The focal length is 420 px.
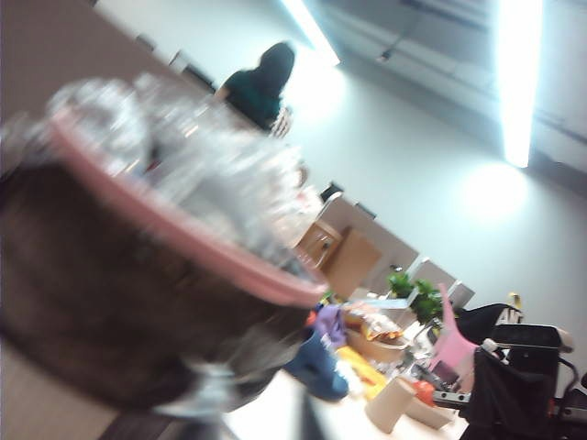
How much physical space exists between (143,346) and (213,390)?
0.216ft

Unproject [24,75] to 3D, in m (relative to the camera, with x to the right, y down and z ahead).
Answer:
(-0.374, -0.197, 0.563)

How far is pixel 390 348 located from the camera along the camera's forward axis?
1.039 m

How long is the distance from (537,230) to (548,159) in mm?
754

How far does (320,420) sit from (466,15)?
4222 mm

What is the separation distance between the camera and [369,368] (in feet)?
3.358

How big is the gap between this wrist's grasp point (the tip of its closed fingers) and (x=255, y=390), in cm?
26.0

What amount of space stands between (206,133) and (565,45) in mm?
3178

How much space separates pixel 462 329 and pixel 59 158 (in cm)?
194.8

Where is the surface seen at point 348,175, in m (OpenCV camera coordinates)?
(0.597, -0.573, 5.196)

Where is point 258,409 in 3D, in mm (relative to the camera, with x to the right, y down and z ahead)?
(-67, 293, 650)

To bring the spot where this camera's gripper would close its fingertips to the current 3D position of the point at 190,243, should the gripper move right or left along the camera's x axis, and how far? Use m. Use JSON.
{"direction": "left", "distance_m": 0.054}

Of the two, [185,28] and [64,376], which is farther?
[185,28]

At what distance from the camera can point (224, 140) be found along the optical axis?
1.061 ft

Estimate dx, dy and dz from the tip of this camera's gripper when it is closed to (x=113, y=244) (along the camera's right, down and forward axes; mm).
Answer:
(-95, -25, 138)

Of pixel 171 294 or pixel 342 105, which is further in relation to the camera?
pixel 342 105

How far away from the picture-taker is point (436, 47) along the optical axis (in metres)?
4.325

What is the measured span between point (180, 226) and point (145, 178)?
3.76 inches

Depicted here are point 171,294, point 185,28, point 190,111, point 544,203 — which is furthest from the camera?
point 185,28

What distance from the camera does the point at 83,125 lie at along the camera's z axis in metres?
0.272

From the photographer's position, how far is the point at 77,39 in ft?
1.902

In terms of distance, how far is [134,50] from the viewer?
2.103ft

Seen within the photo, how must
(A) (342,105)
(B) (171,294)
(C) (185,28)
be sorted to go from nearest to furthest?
1. (B) (171,294)
2. (C) (185,28)
3. (A) (342,105)

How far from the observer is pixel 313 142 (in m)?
5.571

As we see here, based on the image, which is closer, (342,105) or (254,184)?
(254,184)

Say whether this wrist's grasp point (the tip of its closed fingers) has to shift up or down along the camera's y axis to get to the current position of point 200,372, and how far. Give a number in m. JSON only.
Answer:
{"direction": "down", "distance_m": 0.063}

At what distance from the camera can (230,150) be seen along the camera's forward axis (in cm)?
31.3
